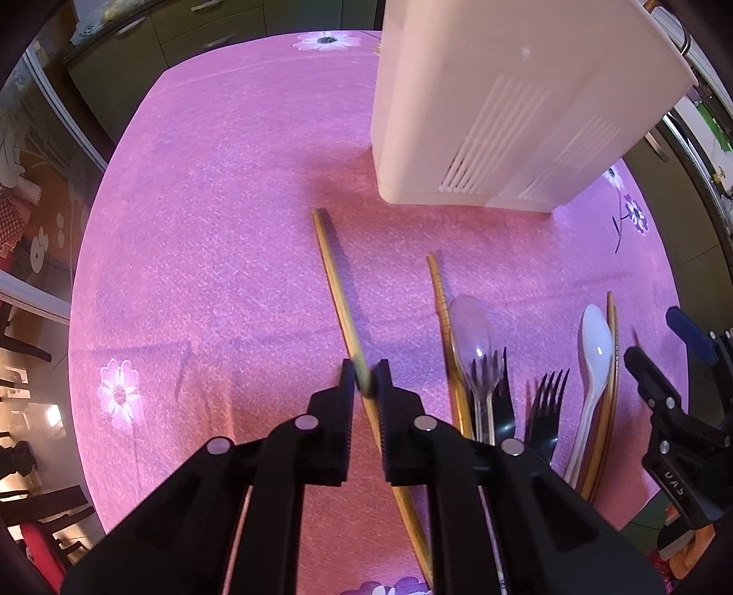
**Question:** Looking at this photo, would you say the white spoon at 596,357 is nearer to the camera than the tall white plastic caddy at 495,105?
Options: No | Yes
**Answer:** No

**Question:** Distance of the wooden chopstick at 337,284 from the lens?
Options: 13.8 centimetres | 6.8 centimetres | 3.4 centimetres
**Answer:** 13.8 centimetres

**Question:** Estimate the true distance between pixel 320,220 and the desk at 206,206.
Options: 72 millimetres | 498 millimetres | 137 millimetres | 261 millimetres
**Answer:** 72 millimetres

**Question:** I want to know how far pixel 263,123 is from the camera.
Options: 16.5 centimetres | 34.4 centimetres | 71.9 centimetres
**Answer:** 16.5 centimetres

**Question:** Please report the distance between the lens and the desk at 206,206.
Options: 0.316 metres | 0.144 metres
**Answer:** 0.144 metres

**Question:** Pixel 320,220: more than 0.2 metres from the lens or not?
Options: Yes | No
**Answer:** No

